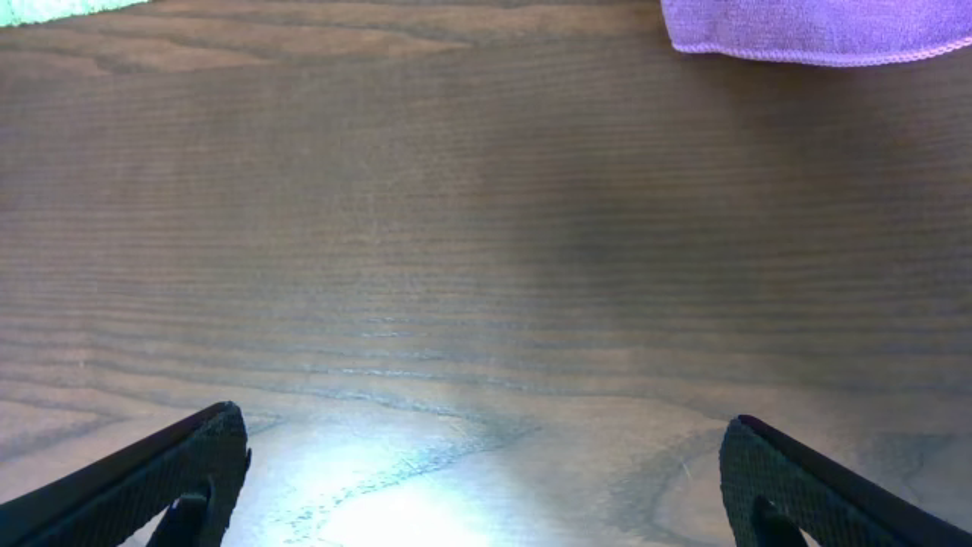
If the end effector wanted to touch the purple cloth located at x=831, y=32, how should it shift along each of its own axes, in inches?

right 5.8, then up 3.0, then forward 6.3

